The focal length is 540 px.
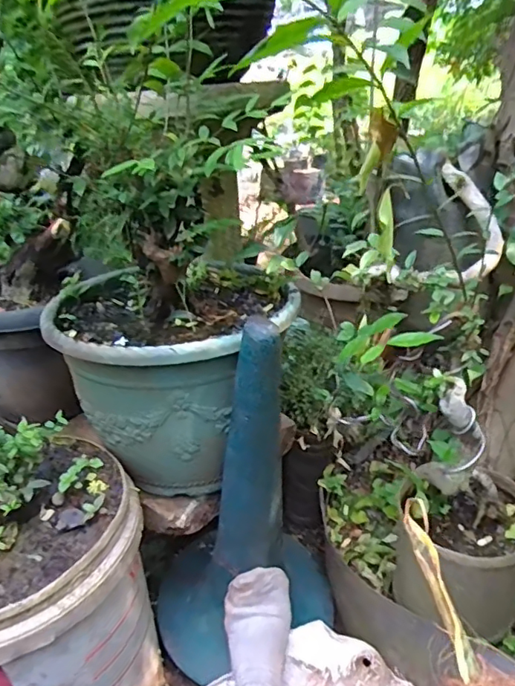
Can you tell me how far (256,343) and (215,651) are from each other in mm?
492

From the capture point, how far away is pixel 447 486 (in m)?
0.599

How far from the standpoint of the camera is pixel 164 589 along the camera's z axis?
842mm

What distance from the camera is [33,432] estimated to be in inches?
23.11

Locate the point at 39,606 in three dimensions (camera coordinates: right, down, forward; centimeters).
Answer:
(-20.8, 25.1, 48.5)

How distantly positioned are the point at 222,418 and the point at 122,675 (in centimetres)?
32.8

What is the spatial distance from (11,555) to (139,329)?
0.965ft

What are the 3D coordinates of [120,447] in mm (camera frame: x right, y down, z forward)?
(-173, 131, 658)

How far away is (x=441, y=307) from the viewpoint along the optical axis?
0.546 meters

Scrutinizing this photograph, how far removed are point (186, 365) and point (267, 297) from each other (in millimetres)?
203

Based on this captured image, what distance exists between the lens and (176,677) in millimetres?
753

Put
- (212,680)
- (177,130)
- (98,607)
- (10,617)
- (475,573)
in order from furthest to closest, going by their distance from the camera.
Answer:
(212,680)
(177,130)
(475,573)
(98,607)
(10,617)

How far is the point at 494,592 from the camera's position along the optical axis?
60.0 cm

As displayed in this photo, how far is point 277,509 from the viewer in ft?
2.283

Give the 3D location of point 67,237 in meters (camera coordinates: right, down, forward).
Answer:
(-0.303, -0.167, 0.851)

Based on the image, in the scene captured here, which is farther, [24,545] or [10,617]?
[24,545]

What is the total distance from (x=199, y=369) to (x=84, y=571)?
0.784 feet

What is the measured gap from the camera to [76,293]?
28.93 inches

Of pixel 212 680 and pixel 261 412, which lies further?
pixel 212 680

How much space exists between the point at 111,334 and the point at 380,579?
50.8 centimetres

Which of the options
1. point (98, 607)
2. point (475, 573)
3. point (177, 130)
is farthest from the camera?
point (177, 130)

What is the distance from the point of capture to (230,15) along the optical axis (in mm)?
846

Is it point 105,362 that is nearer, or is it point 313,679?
point 105,362
